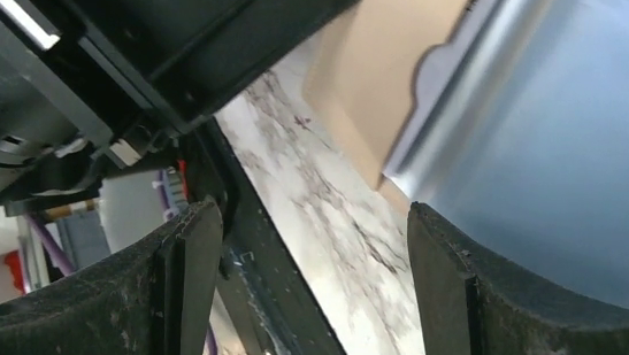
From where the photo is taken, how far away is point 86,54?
170 mm

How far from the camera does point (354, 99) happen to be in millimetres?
191

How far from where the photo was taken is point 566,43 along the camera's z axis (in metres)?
0.12

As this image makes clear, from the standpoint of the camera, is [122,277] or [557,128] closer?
[122,277]

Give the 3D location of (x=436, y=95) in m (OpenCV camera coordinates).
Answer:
(0.039, -0.026, 0.157)

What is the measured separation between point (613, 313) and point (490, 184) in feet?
0.28

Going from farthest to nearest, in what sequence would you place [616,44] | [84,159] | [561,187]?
[84,159], [561,187], [616,44]

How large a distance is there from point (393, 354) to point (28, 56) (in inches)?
7.03

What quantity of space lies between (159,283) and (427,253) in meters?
0.06

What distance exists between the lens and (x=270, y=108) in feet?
0.86

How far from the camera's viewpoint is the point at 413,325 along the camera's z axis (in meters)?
0.20

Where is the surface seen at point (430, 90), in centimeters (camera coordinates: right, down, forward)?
(3.7, -2.8, 15.8)

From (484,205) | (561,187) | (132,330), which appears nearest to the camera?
(132,330)

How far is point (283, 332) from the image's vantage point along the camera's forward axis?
312 millimetres

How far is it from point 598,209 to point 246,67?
12.3cm

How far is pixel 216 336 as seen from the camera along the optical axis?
43.0 centimetres

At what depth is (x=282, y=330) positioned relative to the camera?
1.029ft

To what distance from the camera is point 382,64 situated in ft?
0.57

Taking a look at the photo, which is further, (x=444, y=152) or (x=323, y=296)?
(x=323, y=296)

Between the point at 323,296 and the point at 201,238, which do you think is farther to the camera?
the point at 323,296

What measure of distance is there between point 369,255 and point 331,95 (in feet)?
0.23

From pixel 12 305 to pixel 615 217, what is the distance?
127mm

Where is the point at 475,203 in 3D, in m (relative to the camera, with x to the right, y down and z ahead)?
(0.051, 0.008, 0.157)
